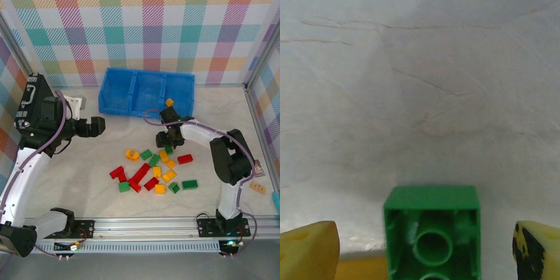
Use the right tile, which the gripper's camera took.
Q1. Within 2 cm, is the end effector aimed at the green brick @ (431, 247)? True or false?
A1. true

